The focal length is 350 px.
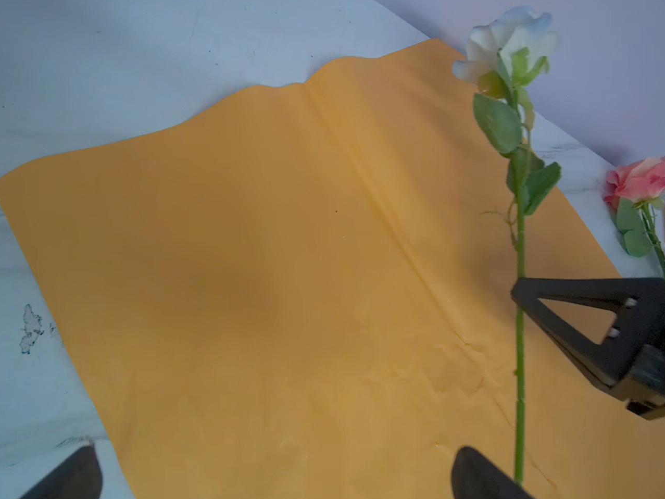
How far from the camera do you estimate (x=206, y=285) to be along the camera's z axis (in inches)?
9.69

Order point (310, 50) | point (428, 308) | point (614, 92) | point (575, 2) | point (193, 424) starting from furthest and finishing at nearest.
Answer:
point (614, 92)
point (575, 2)
point (310, 50)
point (428, 308)
point (193, 424)

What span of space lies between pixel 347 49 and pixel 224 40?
0.140 m

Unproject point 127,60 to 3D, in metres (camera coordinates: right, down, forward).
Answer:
(-0.171, -0.146, 0.276)

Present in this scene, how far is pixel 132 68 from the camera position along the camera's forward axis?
27.7 cm

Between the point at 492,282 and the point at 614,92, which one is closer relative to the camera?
the point at 492,282

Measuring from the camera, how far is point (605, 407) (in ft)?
1.325

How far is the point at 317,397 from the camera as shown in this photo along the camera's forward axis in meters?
0.259

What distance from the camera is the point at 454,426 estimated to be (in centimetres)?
30.9

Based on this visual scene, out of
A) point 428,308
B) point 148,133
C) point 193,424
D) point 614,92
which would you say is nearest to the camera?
point 193,424

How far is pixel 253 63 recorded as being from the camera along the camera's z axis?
33.7cm

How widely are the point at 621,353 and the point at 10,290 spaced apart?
373mm

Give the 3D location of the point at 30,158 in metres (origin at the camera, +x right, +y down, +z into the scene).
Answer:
(-0.209, -0.059, 0.218)

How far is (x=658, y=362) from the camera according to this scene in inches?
8.37

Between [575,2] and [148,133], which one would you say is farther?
[575,2]

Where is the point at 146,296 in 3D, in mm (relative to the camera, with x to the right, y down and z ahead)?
(-129, 30, 224)

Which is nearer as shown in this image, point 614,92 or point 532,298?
point 532,298

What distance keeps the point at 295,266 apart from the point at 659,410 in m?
0.238

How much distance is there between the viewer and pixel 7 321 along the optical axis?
18.3 cm

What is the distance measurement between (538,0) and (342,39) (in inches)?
9.11

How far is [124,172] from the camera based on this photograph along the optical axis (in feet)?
0.802

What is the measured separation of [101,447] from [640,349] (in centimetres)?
32.2

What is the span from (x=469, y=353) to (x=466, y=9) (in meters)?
0.384
